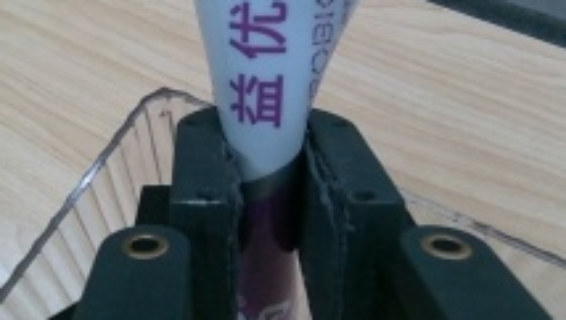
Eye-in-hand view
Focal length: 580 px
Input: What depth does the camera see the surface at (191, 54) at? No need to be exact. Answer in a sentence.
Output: It's about 308 mm away.
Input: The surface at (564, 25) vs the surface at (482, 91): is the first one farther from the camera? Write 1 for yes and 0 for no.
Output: 1
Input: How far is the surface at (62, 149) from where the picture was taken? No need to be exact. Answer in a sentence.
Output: It's roughly 265 mm from the lens.
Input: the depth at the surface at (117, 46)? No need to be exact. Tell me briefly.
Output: 308 mm, roughly.
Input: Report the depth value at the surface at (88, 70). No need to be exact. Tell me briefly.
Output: Approximately 296 mm.
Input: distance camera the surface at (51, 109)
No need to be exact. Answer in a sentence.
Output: The surface at (51, 109) sits about 279 mm away.
